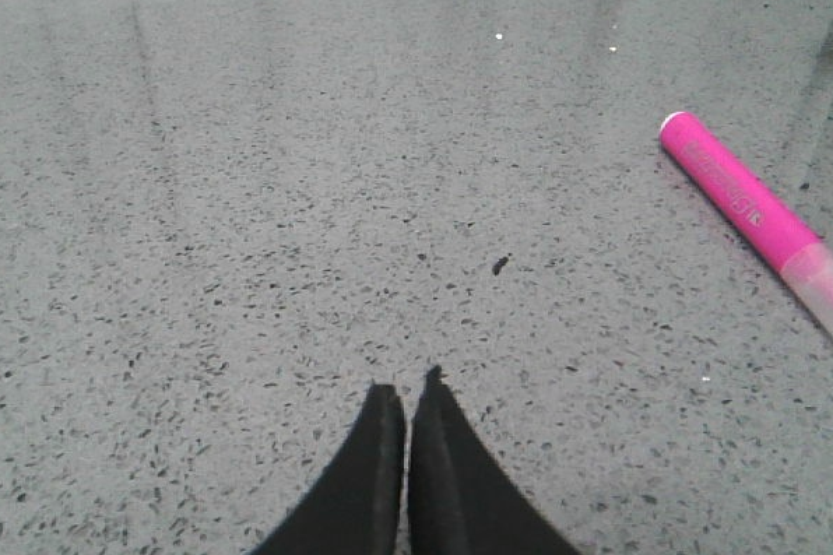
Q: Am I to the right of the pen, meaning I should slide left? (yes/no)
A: no
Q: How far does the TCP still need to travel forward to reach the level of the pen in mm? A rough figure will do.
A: Roughly 114 millimetres.
